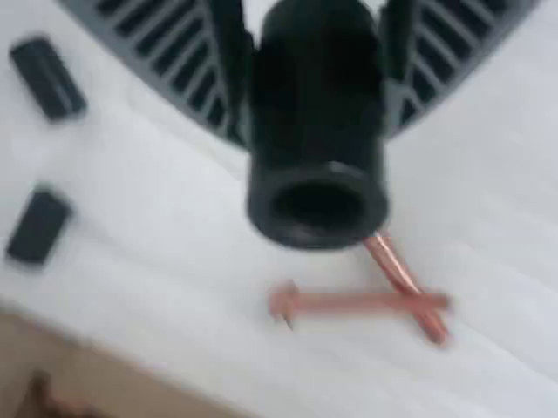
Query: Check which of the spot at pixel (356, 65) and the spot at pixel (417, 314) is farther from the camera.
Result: The spot at pixel (417, 314).
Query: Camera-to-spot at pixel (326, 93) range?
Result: 7.7cm.
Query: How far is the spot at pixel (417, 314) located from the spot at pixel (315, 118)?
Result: 27.2cm.
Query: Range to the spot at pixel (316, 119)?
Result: 7.4cm.
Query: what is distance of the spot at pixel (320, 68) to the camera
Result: 7.9cm.
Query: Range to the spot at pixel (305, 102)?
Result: 7.7cm.
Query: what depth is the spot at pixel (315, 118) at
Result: 7.5cm.
